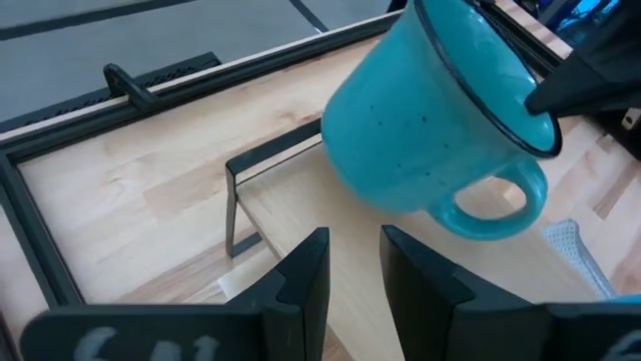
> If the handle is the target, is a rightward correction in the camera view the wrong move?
No.
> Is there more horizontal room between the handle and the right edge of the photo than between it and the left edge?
No.
